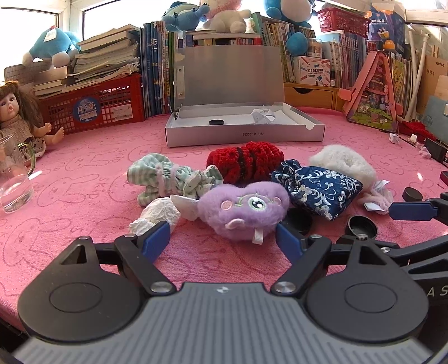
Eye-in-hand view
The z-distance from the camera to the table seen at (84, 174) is 28.1 cm.
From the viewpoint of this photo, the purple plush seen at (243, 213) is 15.1 cm away.
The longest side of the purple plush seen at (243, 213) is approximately 7.7 cm.
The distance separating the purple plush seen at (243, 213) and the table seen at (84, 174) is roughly 27.1 cm.
